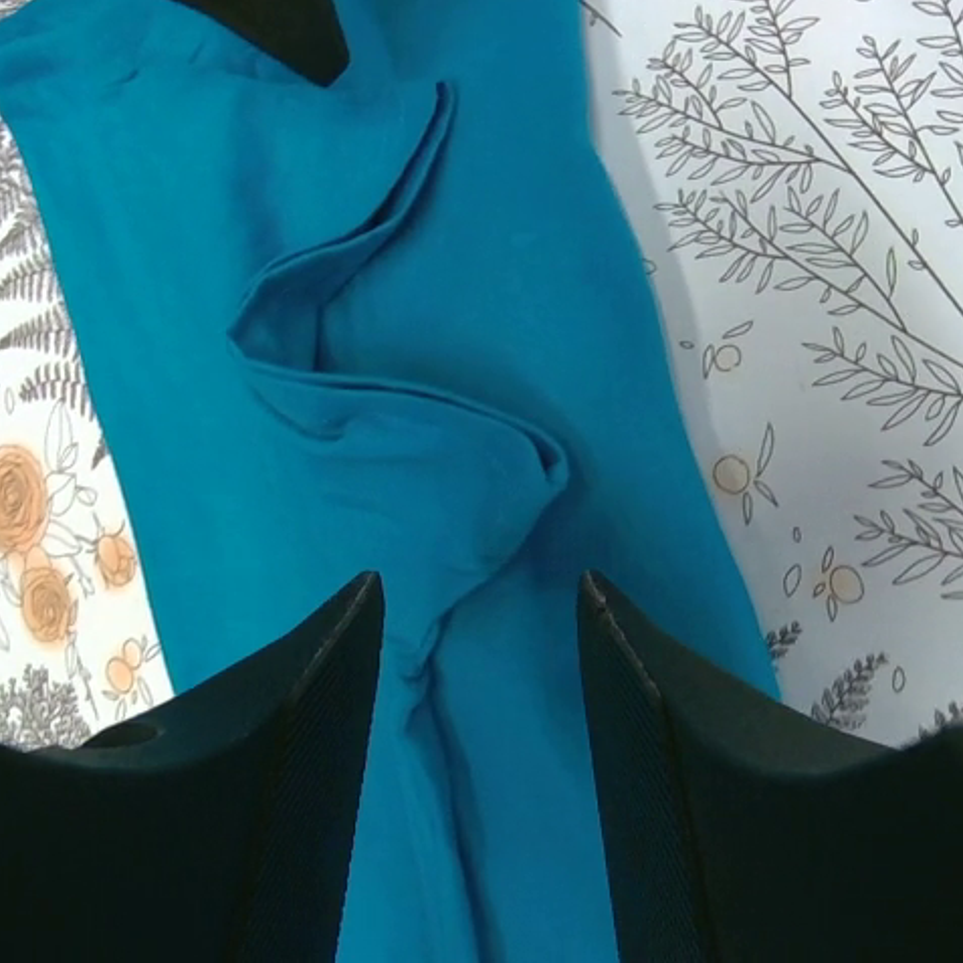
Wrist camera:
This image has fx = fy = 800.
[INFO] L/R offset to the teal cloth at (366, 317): 2.9 cm to the left
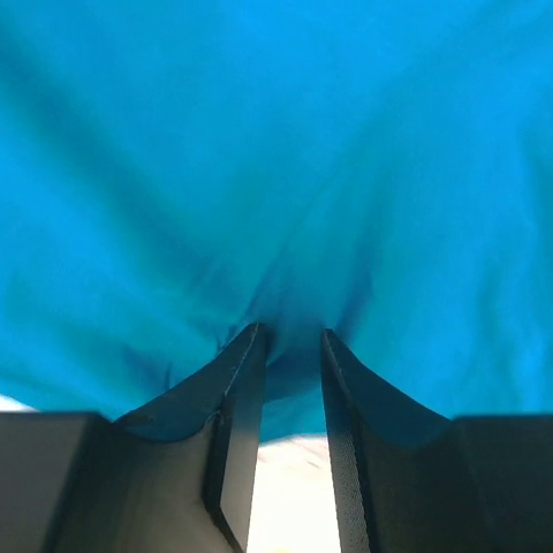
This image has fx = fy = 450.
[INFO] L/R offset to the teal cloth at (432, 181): 4.1 cm to the right
